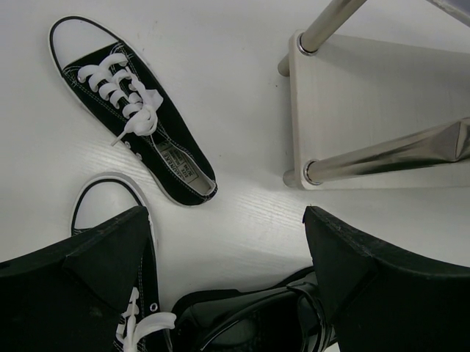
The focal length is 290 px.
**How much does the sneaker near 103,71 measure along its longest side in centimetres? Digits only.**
26.8

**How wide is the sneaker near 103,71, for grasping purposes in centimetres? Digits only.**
7.6

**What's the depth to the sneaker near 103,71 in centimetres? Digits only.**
29.4

